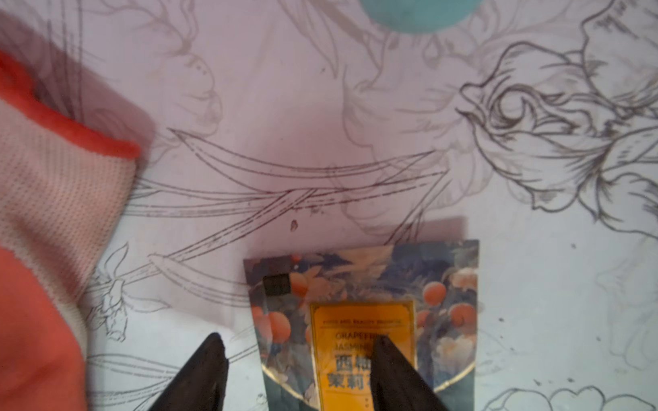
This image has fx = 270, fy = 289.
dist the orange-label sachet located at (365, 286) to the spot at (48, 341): 117mm
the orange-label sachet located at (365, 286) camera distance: 98mm
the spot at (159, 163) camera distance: 87mm
